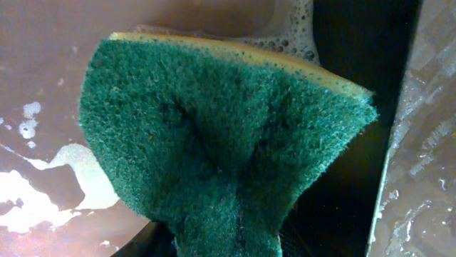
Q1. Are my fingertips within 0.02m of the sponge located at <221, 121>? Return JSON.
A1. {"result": false}

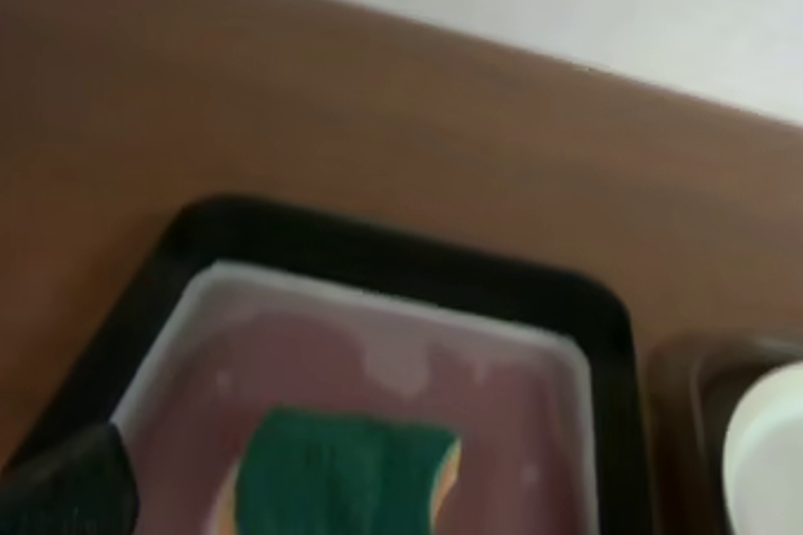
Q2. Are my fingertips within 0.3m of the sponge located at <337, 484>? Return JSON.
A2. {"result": true}

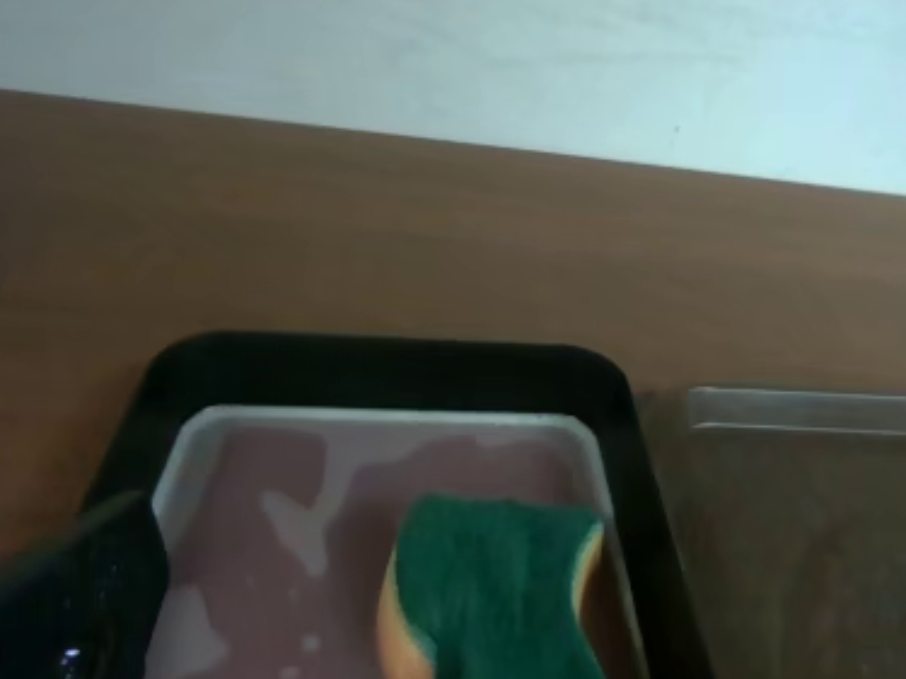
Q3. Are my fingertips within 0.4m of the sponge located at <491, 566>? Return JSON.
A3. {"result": true}

